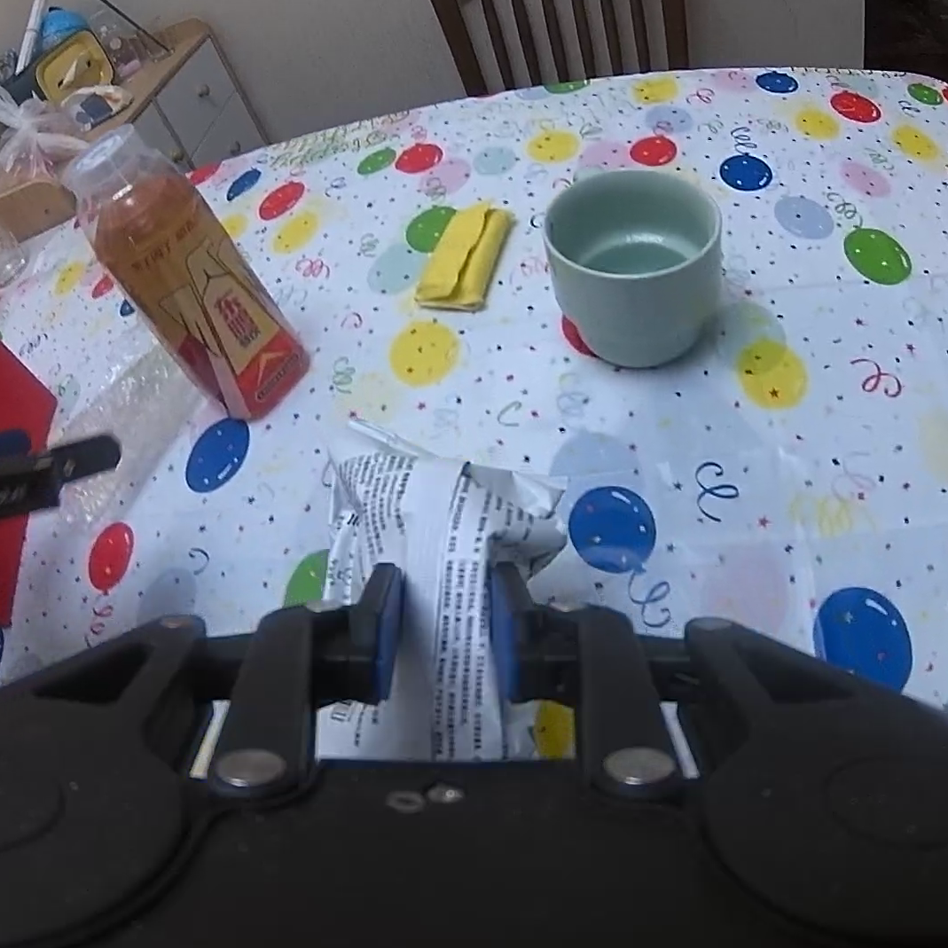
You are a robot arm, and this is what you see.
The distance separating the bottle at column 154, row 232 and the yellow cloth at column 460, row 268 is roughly seven inches.
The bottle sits twelve inches from the camera.
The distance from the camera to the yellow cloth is sixteen inches.
